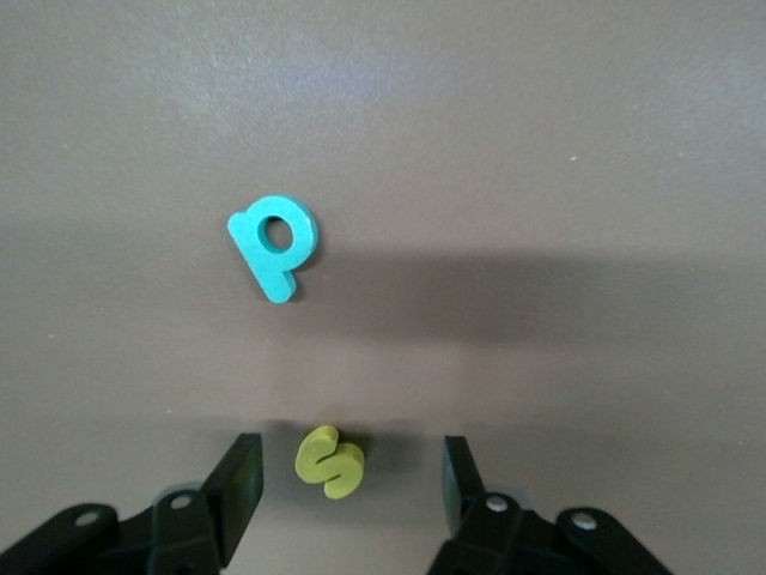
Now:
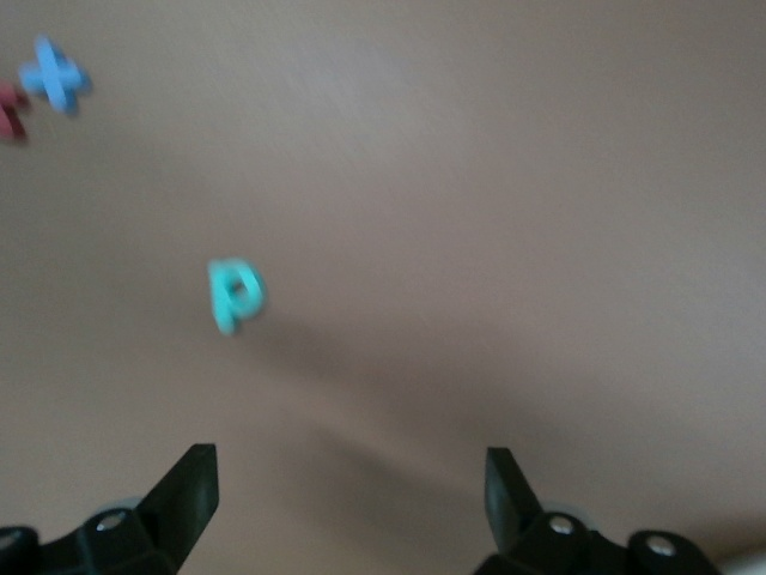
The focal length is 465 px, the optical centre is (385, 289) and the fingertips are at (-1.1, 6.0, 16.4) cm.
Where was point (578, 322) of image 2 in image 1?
out of view
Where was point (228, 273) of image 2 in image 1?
[258, 221]
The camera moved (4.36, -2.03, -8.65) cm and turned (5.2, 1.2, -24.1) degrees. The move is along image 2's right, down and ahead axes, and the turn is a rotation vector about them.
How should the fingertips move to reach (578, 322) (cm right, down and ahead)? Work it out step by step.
Same point in image 1: out of view, so can't triangulate
Depth ≈ 23.6 cm
Right of the camera = (x - centre x) * depth / focal length = (578 - 385) * 23.6 / 465 = 9.8 cm
Down from the camera = (y - centre y) * depth / focal length = (322 - 289) * 23.6 / 465 = 1.7 cm
Offset = (right, down, depth) - fingertips = (9.8, 1.7, 23.6) - (-1.1, 6.0, 16.4) = (10.9, -4.3, 7.2) cm
Between the fingers? no
